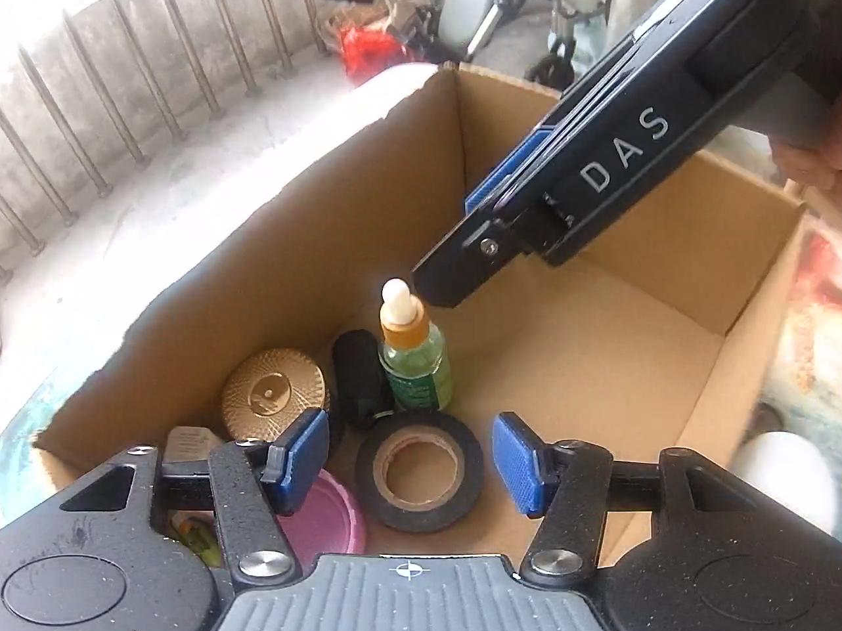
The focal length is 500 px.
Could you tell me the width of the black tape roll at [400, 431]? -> About 7.0 cm.
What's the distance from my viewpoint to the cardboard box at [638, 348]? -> 29.7 cm from the camera.
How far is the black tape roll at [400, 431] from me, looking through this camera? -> Estimated at 27.3 cm.
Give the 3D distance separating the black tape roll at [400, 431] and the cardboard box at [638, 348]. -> About 15.9 cm apart.
